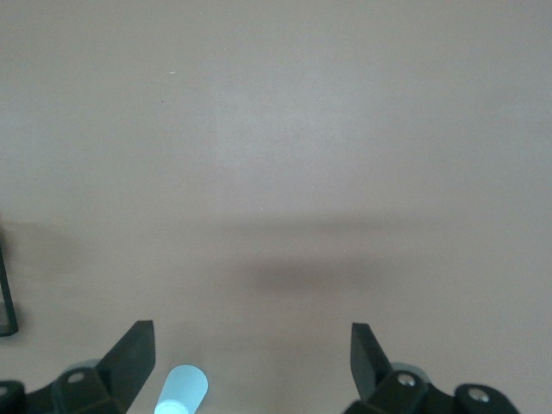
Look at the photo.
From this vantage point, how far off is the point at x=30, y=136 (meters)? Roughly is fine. 0.55m
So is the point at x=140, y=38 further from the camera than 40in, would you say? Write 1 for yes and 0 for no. 0
